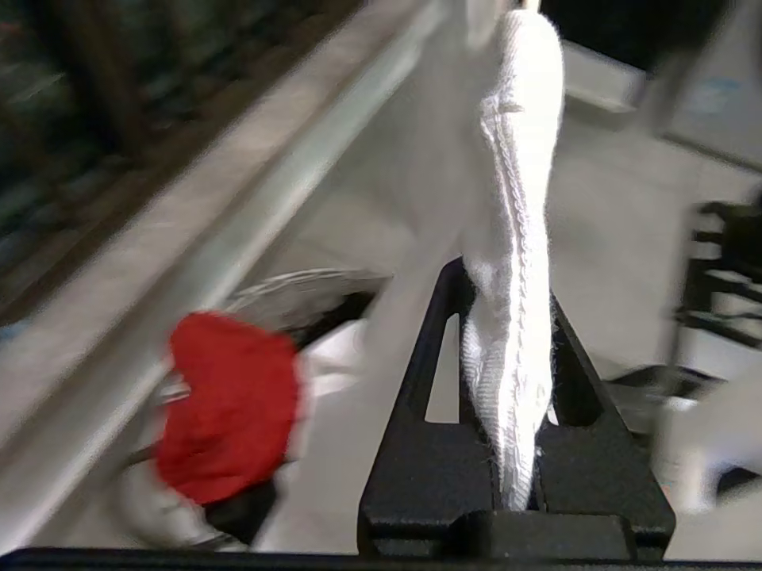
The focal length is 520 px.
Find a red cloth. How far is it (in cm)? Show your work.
Pixel: (222, 446)
Endpoints: (218, 500), (240, 322)
Apparent size = √((240 − 218)² + (500 − 322)²) = 179 px
Actual size ≈ 19.4 cm
Distance = focal length × actual size ÷ apparent size = 520 × 19.4 ÷ 179 = 56.4 cm
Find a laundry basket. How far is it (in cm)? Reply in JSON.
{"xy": [300, 304], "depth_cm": 69.2}
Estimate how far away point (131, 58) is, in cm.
70.3
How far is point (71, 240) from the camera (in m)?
0.69
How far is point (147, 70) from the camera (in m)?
0.75
